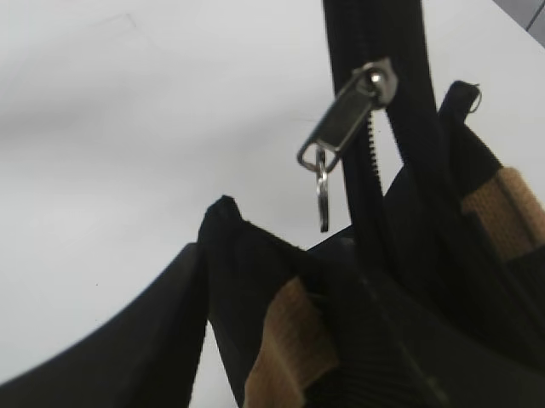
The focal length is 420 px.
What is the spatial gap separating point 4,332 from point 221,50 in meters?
0.31

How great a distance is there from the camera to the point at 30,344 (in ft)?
1.05

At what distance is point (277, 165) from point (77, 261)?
0.18m

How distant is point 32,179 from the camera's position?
382mm

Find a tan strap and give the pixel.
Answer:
[289,348]

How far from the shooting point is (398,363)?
69 mm

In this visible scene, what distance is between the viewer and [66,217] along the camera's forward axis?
1.192ft

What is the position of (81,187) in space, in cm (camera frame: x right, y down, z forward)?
(-17.2, -0.1, 37.5)

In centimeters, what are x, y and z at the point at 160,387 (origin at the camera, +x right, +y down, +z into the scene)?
(-1.9, 3.3, 7.1)

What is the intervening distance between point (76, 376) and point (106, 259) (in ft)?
1.00

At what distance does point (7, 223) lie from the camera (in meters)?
0.37

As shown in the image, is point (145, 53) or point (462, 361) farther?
point (145, 53)

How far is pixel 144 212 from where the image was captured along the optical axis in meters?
0.36

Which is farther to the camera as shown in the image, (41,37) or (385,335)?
(41,37)

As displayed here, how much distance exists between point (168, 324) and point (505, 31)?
0.44 m

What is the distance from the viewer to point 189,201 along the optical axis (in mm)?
359

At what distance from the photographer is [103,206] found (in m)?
0.36

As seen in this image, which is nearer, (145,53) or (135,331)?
(135,331)
